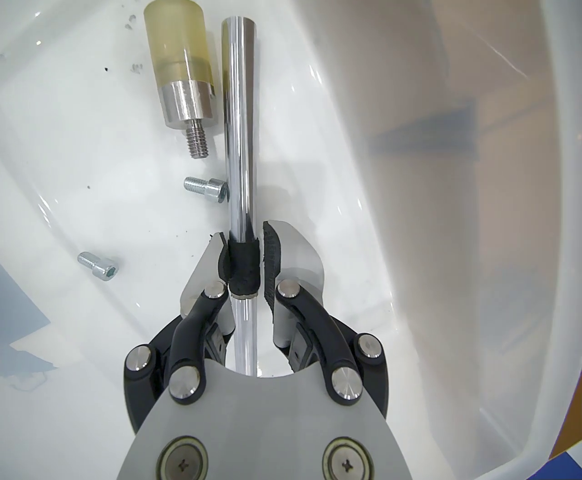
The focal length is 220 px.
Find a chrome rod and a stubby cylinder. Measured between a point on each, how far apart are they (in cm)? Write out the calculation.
Chrome rod: at (239, 135), depth ~ 10.0 cm
Stubby cylinder: at (181, 68), depth ~ 8.8 cm
Offset across the image ~ 3.2 cm
Depth offset = 10.0 - 8.8 = 1.2 cm
Straight-line distance = sqrt(offset across the image**2 + depth offset**2) = sqrt(3.2**2 + 1.2**2) = 3.4 cm
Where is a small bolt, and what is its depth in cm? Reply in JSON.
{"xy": [207, 187], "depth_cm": 11.9}
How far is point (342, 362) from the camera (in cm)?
6.3
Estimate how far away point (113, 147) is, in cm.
11.4
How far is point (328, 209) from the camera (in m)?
0.133
